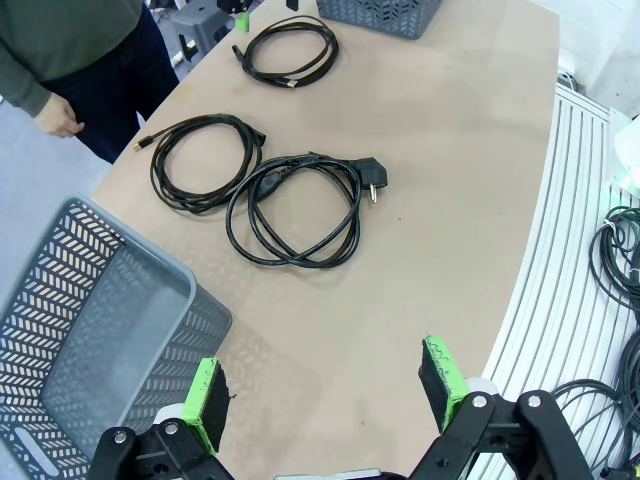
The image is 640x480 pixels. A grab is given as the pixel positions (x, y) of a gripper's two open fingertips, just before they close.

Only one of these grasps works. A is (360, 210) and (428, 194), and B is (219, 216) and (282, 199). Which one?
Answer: B

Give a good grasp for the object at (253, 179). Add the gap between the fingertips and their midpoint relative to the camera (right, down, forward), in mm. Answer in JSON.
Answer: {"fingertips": [[245, 231], [278, 221]], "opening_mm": 42, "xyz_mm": [-70, -22, 436]}

